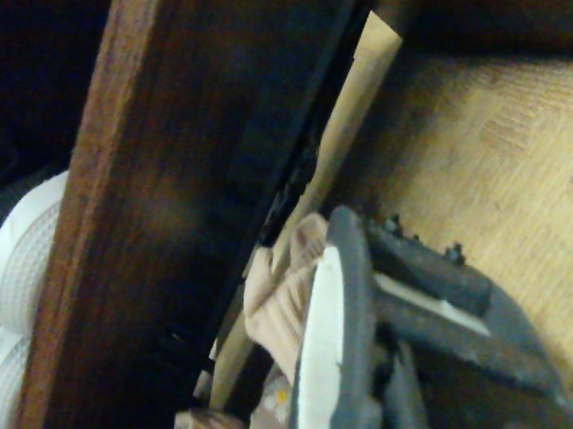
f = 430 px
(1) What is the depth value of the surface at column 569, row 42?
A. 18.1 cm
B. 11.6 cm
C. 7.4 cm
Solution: B
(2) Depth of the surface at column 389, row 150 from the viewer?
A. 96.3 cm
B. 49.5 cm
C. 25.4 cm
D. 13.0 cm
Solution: C
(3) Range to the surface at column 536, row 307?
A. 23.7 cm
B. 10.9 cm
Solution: B
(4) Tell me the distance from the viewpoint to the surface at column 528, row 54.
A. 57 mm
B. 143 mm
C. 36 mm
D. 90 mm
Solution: B
